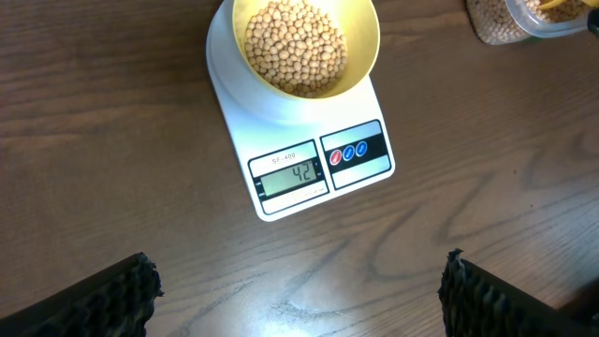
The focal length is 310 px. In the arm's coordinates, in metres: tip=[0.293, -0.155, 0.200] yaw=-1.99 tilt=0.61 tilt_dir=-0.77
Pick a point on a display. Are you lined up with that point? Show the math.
Display: at (292, 177)
Going straight down, the gripper lands at: (250, 226)
Gap right in the picture ≈ 0.037 m
Gap up in the picture ≈ 0.047 m
Picture right, in the arm's axes = (cos(yaw), sin(yaw)) = (cos(-1.99), sin(-1.99)) = (-0.407, -0.913)
Picture up, in the arm's axes = (-sin(yaw), cos(yaw)) = (0.913, -0.407)
Move = gap right × picture right + gap up × picture up = 0.037 × (-0.407, -0.913) + 0.047 × (0.913, -0.407) = (0.028, -0.053) m
New position = tip + move = (0.293, -0.155) + (0.028, -0.053) = (0.321, -0.208) m
Distance to move = √(0.028² + (-0.053)²) = 0.060 m
Lined up (within 0.02 m)? 0.060 ≥ 0.02, so no
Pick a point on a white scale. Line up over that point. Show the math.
White scale: at (313, 149)
Going straight down, the gripper lands at: (250, 226)
Gap right in the picture ≈ 0.055 m
Gap up in the picture ≈ 0.075 m
Picture right, in the arm's axes = (cos(yaw), sin(yaw)) = (cos(-1.99), sin(-1.99)) = (-0.407, -0.913)
Picture up, in the arm's axes = (-sin(yaw), cos(yaw)) = (0.913, -0.407)
Move = gap right × picture right + gap up × picture up = 0.055 × (-0.407, -0.913) + 0.075 × (0.913, -0.407) = (0.046, -0.081) m
New position = tip + move = (0.293, -0.155) + (0.046, -0.081) = (0.339, -0.236) m
Distance to move = √(0.046² + (-0.081)²) = 0.093 m
Lined up to begin with (within 0.02 m)? 0.093 ≥ 0.02, so no
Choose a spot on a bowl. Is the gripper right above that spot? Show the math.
Bowl: at (358, 31)
Going straight down, the gripper lands at: (250, 226)
Gap right in the picture ≈ 0.084 m
Gap up in the picture ≈ 0.174 m
Picture right, in the arm's axes = (cos(yaw), sin(yaw)) = (cos(-1.99), sin(-1.99)) = (-0.407, -0.913)
Picture up, in the arm's axes = (-sin(yaw), cos(yaw)) = (0.913, -0.407)
Move = gap right × picture right + gap up × picture up = 0.084 × (-0.407, -0.913) + 0.174 × (0.913, -0.407) = (0.125, -0.148) m
New position = tip + move = (0.293, -0.155) + (0.125, -0.148) = (0.418, -0.303) m
Distance to move = √(0.125² + (-0.148)²) = 0.194 m
Lined up (within 0.02 m)? 0.194 ≥ 0.02, so no
